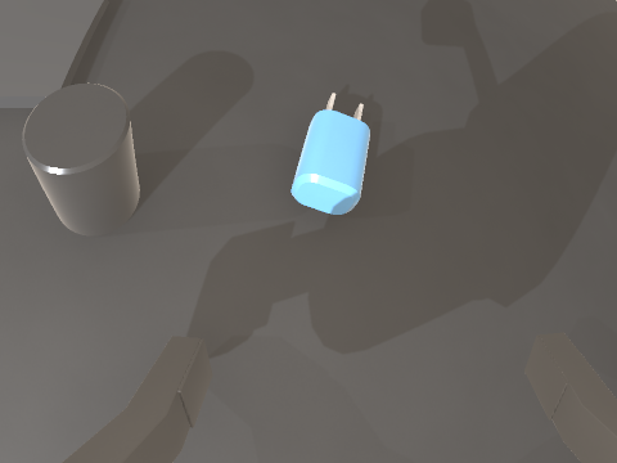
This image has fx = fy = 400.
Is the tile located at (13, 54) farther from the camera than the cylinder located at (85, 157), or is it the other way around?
The tile is further away.
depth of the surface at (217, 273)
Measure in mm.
It's 128mm away.
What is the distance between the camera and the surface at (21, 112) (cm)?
That's 12.9cm.
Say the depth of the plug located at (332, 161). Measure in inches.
I'd say 5.4in.
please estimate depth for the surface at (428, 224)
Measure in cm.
The depth is 16.3cm.
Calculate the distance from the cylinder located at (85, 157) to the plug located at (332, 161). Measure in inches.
Roughly 3.2in in a straight line.
